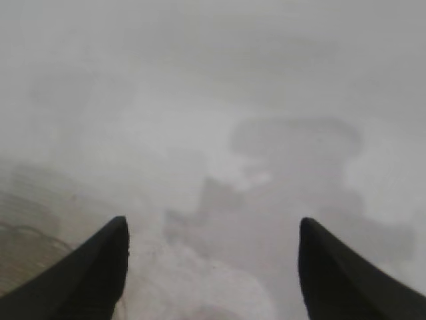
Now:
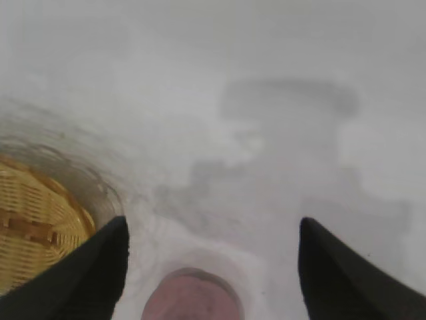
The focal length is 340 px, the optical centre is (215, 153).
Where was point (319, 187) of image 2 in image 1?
hidden
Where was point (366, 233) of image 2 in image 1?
hidden
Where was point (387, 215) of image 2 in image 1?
[387, 264]
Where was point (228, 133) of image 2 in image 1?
[229, 189]
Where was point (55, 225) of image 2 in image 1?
hidden
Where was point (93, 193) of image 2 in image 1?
hidden
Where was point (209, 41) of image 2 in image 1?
[207, 105]
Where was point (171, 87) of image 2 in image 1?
[174, 148]
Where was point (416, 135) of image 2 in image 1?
[406, 183]
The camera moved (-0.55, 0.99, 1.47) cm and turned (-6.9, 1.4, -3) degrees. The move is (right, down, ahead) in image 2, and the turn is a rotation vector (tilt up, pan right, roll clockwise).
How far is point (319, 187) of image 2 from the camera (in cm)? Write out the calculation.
Same point in image 1: hidden, so can't triangulate
Depth by eye ≈ 22.1 cm
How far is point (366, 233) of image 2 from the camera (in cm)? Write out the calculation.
Same point in image 1: hidden, so can't triangulate
Depth by eye ≈ 21.6 cm
